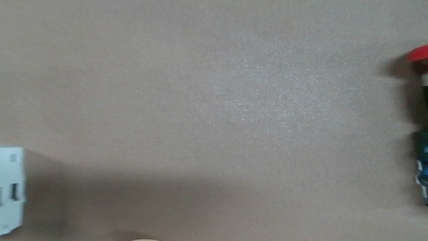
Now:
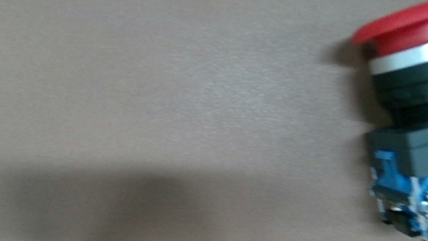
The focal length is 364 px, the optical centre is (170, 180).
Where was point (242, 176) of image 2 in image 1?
[310, 167]
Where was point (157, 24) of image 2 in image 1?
[245, 41]
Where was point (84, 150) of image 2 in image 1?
[180, 144]
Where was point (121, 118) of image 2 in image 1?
[212, 118]
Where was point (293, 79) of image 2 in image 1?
[355, 88]
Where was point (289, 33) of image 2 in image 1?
[353, 50]
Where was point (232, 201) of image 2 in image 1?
[302, 187]
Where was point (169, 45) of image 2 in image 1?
[255, 58]
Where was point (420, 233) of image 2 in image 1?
out of view
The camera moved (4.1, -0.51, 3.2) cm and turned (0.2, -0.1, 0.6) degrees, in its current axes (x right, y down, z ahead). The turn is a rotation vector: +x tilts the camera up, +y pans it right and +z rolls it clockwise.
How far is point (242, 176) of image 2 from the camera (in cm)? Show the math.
In image 1: (310, 167)
Lens distortion: small
Without the rotation = (310, 167) rotated by (-0.2, 0.1, -0.6) degrees = (311, 167)
Shift in x = 311 - 242 = 69 px
Pixels from centre = 311 - 170 = 141 px
Depth = (focal length · move right - pixels from centre · move ahead) / shift = (364 · 4.1 - 141 · 3.2) / 69 = (1492.4 - 451.2) / 69 = 1041.2 / 69 = 15.1 cm
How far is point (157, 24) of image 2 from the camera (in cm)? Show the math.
In image 1: (245, 41)
Lens distortion: small
Without the rotation = (245, 41) rotated by (-0.2, 0.1, -0.6) degrees = (244, 42)
Shift in x = 244 - 157 = 87 px
Pixels from centre = 244 - 170 = 74 px
Depth = (focal length · move right - pixels from centre · move ahead) / shift = (364 · 4.1 - 74 · 3.2) / 87 = (1492.4 - 236.8) / 87 = 1255.6 / 87 = 14.4 cm
